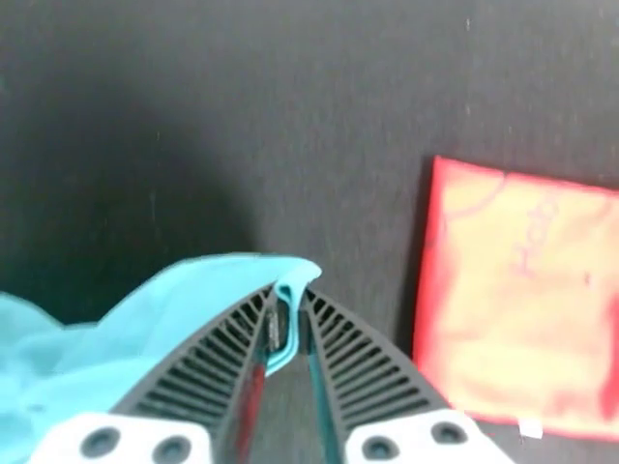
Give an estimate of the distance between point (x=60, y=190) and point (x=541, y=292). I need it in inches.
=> Estimated: 12.4 in.
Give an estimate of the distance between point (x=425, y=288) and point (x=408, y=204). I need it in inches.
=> Estimated: 2.3 in.
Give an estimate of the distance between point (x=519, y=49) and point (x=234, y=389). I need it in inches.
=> Estimated: 12.5 in.
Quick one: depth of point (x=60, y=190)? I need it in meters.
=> Maybe 0.291 m.
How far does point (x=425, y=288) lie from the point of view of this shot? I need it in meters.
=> 0.271 m, roughly.
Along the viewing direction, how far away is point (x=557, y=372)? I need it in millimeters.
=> Point (x=557, y=372) sits about 267 mm away.
